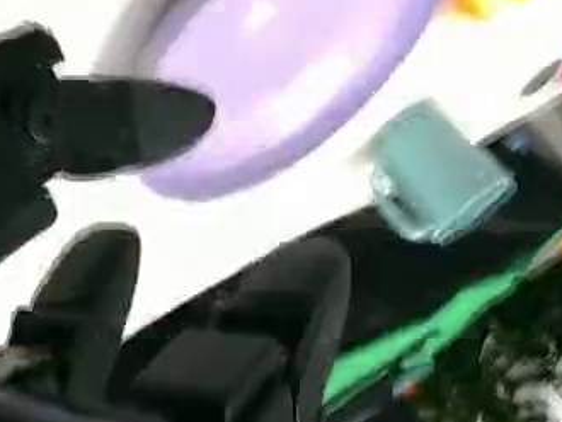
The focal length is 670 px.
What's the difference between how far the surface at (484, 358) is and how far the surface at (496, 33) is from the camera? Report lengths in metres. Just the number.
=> 3.51
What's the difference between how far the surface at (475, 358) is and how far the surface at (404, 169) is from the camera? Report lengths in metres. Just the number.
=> 3.51
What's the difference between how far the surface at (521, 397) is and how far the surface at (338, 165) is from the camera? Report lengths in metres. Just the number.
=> 3.46
